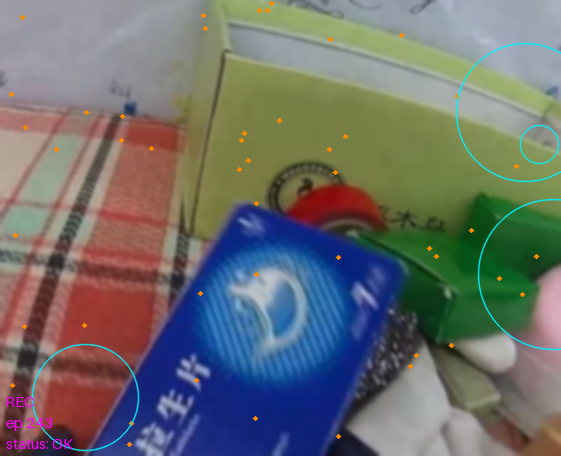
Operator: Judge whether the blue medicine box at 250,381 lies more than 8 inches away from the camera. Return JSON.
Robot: {"estimate": false}
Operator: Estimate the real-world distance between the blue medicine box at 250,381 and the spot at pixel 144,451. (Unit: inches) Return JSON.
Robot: {"estimate_in": 1.3}
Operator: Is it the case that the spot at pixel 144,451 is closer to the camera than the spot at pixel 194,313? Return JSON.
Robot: {"estimate": true}
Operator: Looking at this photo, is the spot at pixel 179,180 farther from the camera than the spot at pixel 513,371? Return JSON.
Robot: {"estimate": true}
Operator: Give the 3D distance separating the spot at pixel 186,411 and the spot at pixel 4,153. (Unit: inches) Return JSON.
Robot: {"estimate_in": 7.8}
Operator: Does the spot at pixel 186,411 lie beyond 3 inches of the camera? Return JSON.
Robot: {"estimate": true}
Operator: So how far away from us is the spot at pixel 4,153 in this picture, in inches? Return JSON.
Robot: {"estimate_in": 10.2}
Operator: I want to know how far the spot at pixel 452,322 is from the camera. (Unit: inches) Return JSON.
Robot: {"estimate_in": 6.8}
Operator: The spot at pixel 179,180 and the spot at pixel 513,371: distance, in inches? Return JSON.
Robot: {"estimate_in": 7.4}
